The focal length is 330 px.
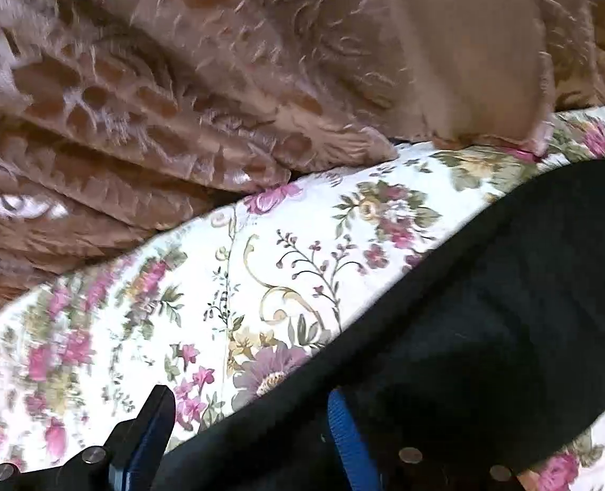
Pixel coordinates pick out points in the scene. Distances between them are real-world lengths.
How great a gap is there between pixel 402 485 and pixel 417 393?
0.10 metres

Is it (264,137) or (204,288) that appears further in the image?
(264,137)

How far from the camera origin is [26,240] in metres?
0.29

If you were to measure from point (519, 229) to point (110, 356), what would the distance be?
0.36 meters

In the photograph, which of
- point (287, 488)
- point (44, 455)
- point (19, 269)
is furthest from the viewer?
point (19, 269)

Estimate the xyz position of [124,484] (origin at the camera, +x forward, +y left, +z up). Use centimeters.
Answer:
(5.3, 4.1, -5.6)

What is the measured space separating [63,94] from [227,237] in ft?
0.64

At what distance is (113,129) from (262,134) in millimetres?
135

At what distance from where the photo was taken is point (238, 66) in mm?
207

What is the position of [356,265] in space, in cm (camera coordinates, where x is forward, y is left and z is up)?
(22.6, -3.8, -1.3)

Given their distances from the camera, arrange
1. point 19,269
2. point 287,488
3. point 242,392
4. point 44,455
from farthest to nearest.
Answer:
1. point 19,269
2. point 44,455
3. point 242,392
4. point 287,488

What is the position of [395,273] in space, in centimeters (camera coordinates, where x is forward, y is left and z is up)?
(21.4, -6.3, -1.7)

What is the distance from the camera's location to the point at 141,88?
0.703ft

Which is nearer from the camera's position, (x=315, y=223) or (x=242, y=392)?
(x=242, y=392)

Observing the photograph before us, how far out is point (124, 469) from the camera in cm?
5.6

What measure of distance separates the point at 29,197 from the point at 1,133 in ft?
0.29

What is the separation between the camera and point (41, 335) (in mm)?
336

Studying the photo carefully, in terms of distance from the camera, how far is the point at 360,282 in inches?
8.58

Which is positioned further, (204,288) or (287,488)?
(204,288)

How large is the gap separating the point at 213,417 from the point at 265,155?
0.24 meters

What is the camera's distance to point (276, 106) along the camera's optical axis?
25.4 centimetres

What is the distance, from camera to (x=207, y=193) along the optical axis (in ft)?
1.11

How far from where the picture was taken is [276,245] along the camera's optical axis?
0.852 ft
